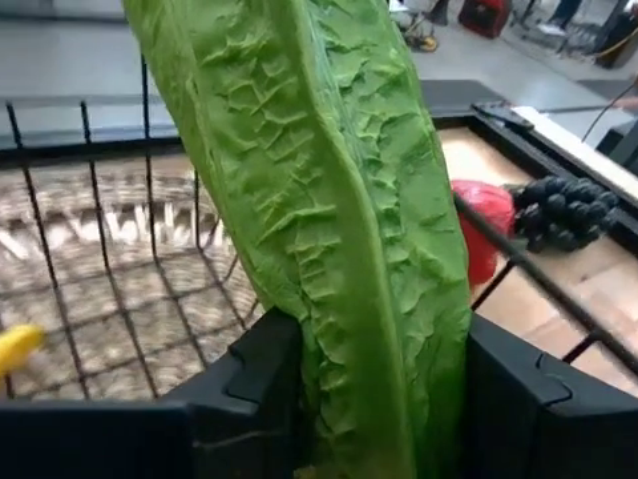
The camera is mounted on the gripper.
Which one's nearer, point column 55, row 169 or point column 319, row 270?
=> point column 319, row 270
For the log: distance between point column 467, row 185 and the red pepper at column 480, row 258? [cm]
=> 5 centimetres
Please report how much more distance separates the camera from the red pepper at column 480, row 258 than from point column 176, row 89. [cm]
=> 19 centimetres
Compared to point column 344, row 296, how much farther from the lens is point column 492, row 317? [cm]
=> 22 centimetres
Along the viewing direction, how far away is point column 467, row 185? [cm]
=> 30 centimetres
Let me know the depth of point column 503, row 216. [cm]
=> 28 centimetres
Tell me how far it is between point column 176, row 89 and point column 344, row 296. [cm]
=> 6 centimetres
